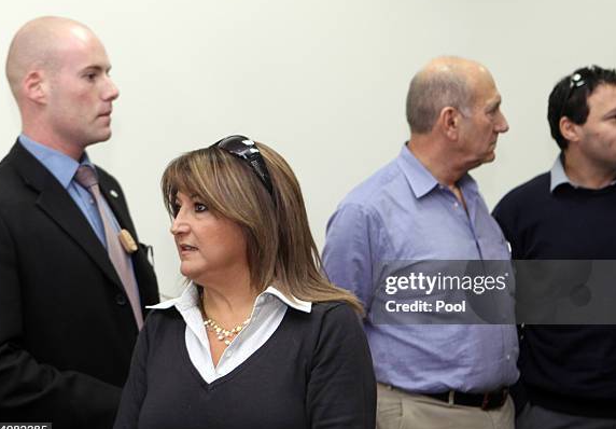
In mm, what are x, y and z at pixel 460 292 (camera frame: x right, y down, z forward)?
(464, 238, 3109)

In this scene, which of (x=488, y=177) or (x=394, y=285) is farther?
(x=488, y=177)

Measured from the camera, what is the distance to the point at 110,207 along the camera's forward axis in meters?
2.94

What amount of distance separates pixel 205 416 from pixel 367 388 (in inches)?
12.8

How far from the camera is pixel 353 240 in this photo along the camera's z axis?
3040 mm

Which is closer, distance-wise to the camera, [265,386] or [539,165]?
[265,386]

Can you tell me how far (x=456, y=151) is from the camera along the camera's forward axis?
327cm

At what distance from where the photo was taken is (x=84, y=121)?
9.19 ft

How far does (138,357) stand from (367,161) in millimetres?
1954

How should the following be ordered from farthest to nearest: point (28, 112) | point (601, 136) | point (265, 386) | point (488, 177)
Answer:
point (488, 177) → point (601, 136) → point (28, 112) → point (265, 386)

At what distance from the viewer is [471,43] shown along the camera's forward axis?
163 inches

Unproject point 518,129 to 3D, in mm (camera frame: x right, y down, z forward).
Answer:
(872, -350, 4226)

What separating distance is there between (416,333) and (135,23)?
4.60 ft

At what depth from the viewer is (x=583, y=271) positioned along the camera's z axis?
3.41m

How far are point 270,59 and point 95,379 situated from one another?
1555 mm

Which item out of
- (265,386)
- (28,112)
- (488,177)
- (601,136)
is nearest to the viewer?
(265,386)

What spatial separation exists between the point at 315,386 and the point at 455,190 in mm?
1470

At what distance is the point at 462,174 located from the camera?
3320mm

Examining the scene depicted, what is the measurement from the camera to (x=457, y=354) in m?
3.02

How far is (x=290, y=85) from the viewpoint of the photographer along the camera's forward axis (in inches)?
148

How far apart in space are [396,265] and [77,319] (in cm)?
97

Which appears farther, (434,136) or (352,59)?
(352,59)

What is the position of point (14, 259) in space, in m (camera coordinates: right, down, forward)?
(-0.73, 0.11, 2.55)
